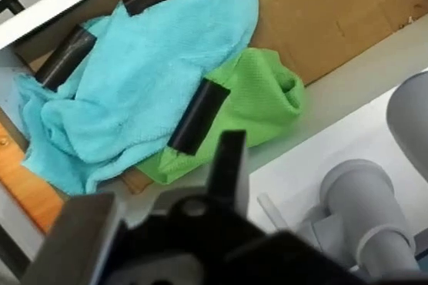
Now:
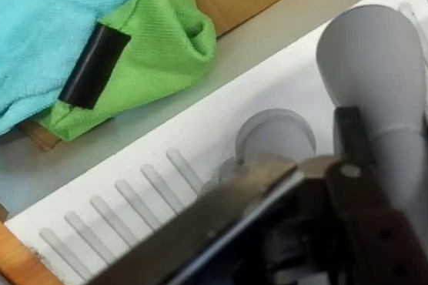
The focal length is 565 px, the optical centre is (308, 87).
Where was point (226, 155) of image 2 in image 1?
[312, 202]
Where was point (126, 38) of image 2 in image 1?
[226, 92]
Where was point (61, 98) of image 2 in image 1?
[170, 144]
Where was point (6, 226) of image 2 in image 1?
hidden
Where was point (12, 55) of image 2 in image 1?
[124, 106]
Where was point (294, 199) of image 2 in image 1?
on the gripper
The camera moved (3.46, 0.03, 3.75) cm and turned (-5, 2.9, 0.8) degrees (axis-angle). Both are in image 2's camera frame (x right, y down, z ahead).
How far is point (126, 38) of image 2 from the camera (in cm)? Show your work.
Match in image 1: (226, 92)
Lens distortion: small
Corrected for the turn = (226, 92) rotated by (5, -2.9, -0.8) degrees = (196, 44)
Parallax in x = 196 − 126 = 70 px
Pixels from centre = 196 − 308 = -112 px
Depth = (focal length × move right − pixels from centre × move ahead) / parallax = (565 × 3.46 − (-112) × 3.75) / 70 = (1954.9 − (-420)) / 70 = 2374.9 / 70 = 33.9 cm
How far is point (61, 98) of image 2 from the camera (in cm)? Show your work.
Match in image 1: (170, 144)
Lens distortion: small
Corrected for the turn = (170, 144) rotated by (5, -2.9, -0.8) degrees = (141, 97)
Parallax in x = 141 − 61 = 80 px
Pixels from centre = 141 − 308 = -167 px
Depth = (focal length × move right − pixels from centre × move ahead) / parallax = (565 × 3.46 − (-167) × 3.75) / 80 = (1954.9 − (-626.25)) / 80 = 2581.15 / 80 = 32.3 cm
